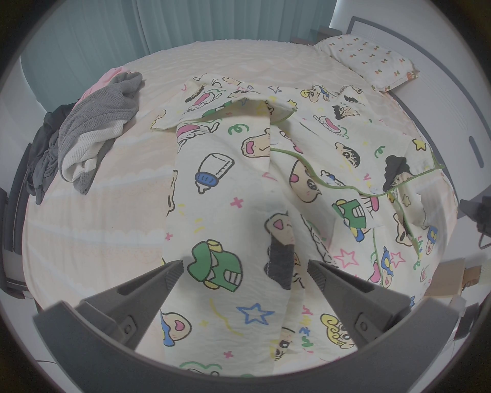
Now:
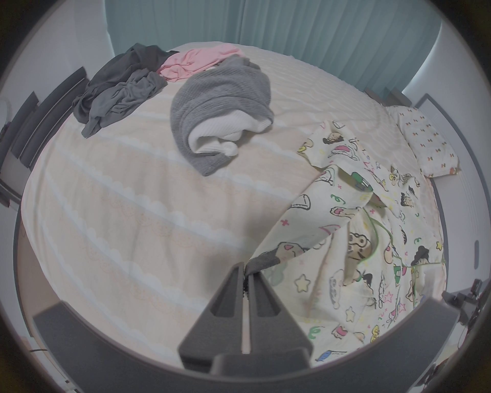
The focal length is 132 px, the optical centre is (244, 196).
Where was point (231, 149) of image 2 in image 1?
[88, 165]
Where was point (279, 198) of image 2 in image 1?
[124, 184]
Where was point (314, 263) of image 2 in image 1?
[155, 239]
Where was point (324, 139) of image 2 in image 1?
[186, 100]
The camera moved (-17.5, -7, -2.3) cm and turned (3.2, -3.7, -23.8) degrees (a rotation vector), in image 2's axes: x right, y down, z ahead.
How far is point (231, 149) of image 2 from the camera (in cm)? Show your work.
In image 1: (88, 165)
Lens distortion: too large to triangulate
Depth ≈ 16.3 cm
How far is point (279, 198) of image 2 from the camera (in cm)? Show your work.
In image 1: (124, 184)
Lens distortion: too large to triangulate
Depth ≈ 16.9 cm
